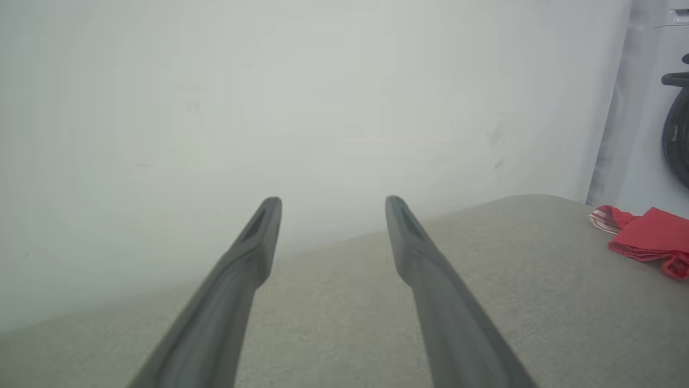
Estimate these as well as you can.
(1) Verify: the spot at [538, 143] has smaller depth from the camera than the spot at [380, 118]. Write 1 for yes and 0 for no.
Solution: 0
(2) Distance of the spot at [500, 161] relative to the spot at [255, 89] (millimeters)? Just the number.
Solution: 681
(3) Guess how far the spot at [500, 161] is from the lens. Answer in millimeters. Just the number.
Solution: 757
(4) I need to know which is nearer the camera, the spot at [468, 39] or the spot at [77, 223].
Solution: spot at [77, 223]
(5) Could you work out the distance between the spot at [468, 39] and the spot at [538, 143] (millimeters)? Just the number.
Solution: 418
(6) What's the depth of the spot at [255, 89] in this frame (millimeters)? Just the number.
Solution: 481
(7) Need depth of the spot at [156, 36] from the camera. Answer in millimeters. Just the number.
Solution: 409
